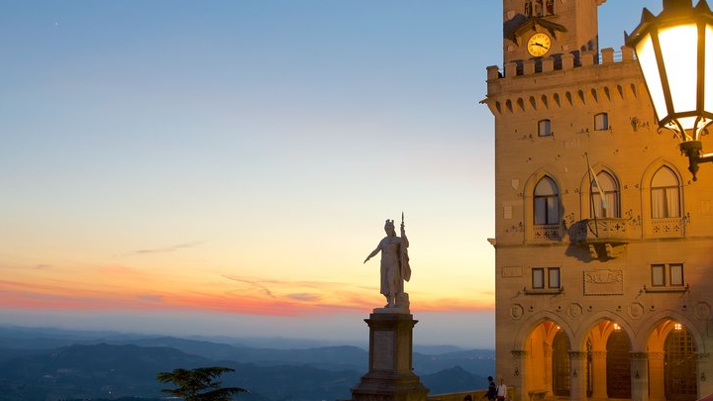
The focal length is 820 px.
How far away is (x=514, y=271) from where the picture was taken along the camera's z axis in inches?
1384

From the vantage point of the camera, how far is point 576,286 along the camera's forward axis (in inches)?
1322

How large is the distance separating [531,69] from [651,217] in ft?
28.0

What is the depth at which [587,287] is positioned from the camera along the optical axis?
109 ft

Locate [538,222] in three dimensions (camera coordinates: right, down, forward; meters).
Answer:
(7.91, 0.95, 35.19)

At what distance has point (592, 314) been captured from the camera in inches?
1305

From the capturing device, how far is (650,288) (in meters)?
32.0

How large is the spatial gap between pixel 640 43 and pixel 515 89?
3289 cm

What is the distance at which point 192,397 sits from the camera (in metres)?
32.6

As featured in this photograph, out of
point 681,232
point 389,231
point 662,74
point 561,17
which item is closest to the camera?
point 662,74

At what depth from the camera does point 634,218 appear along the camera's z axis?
3271 centimetres

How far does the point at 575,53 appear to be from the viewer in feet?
117

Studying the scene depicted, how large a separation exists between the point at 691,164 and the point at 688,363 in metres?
31.5

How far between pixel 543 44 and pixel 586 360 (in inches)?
567

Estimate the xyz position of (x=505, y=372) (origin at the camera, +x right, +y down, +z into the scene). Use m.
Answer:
(6.29, 7.25, 34.34)

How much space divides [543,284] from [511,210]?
140 inches

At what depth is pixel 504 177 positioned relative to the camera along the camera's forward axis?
119 ft

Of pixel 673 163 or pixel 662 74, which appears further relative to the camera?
pixel 673 163

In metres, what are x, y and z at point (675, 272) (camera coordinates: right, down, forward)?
(12.60, 2.86, 31.65)

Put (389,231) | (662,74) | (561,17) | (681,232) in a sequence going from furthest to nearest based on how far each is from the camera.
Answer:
(561,17)
(681,232)
(389,231)
(662,74)

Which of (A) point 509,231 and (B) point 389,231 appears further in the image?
(A) point 509,231

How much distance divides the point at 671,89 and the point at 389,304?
1594cm
